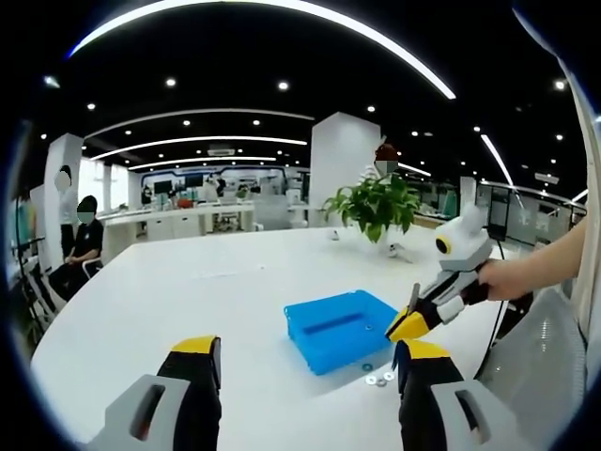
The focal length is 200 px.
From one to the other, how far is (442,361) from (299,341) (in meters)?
0.222

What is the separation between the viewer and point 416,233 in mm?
1295

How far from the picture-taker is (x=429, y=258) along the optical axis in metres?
0.739

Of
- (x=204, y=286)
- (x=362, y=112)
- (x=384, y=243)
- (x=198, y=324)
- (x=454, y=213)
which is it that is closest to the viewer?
(x=198, y=324)

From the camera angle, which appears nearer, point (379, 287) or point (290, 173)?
point (379, 287)

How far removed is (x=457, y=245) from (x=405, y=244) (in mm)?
823

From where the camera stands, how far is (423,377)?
6.2 centimetres

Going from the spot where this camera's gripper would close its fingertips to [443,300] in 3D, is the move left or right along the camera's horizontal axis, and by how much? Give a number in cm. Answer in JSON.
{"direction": "right", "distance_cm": 14.7}

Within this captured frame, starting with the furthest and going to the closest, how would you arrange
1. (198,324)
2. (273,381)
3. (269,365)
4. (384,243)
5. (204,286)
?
(384,243)
(204,286)
(198,324)
(269,365)
(273,381)

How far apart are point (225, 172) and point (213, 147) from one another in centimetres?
86.1

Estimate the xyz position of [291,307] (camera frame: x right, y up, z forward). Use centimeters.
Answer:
(-3.4, -10.3, 31.1)

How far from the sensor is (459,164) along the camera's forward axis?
155.59 inches

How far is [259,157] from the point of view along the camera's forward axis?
4832 mm

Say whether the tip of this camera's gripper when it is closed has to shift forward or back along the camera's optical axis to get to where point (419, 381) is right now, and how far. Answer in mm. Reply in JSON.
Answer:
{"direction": "back", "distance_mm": 55}

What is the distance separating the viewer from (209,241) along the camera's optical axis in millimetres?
901

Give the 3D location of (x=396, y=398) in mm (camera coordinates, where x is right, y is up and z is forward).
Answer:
(108, -197, 180)

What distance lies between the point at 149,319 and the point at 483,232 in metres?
0.581

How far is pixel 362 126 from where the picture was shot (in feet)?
9.754

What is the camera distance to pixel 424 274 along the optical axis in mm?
581

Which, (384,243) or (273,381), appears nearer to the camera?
(273,381)

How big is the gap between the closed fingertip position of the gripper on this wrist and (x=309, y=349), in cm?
12.9

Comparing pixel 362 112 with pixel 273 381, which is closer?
pixel 273 381

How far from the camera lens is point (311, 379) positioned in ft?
0.736

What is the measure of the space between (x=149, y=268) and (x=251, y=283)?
40.7 cm

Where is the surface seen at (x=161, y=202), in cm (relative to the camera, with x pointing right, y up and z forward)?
(-393.8, 110.6, 402.1)

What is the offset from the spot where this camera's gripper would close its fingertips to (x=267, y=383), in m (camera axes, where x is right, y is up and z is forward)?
(-0.063, -0.125, 0.095)

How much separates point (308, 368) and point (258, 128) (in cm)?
507.1
